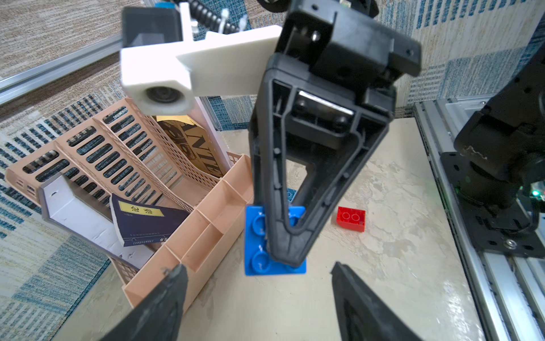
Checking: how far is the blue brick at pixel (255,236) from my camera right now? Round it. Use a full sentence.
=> Relative to the camera, the blue brick at pixel (255,236) sits at a depth of 0.10 m.
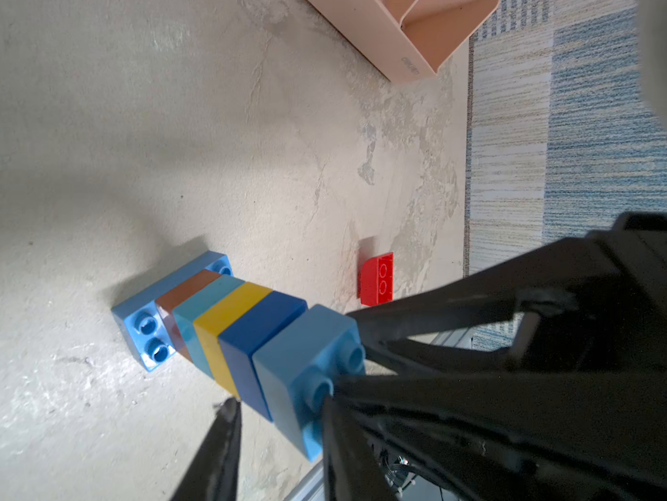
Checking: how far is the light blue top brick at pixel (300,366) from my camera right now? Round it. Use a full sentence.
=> Relative to the camera, the light blue top brick at pixel (300,366) sits at a depth of 0.09 m.
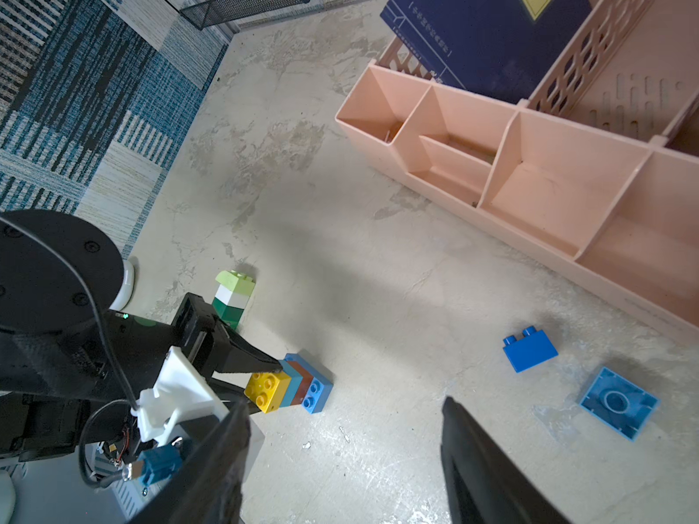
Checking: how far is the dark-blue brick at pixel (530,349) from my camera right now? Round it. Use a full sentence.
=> Relative to the camera, the dark-blue brick at pixel (530,349) sits at a depth of 0.23 m.
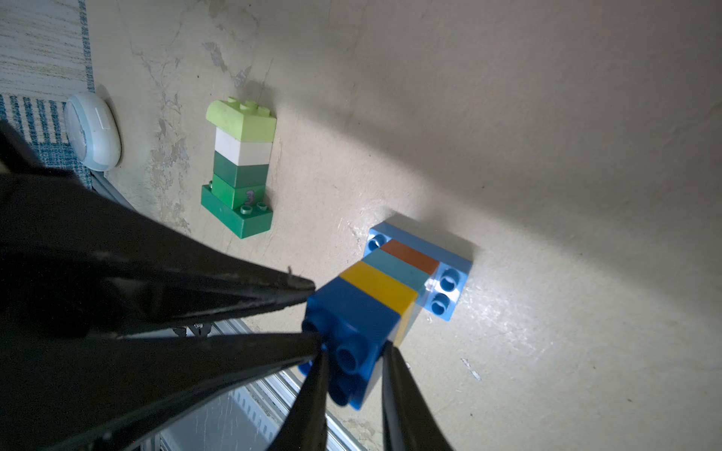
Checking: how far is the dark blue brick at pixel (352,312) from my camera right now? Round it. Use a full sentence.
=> Relative to the camera, the dark blue brick at pixel (352,312) sits at a depth of 0.09 m.
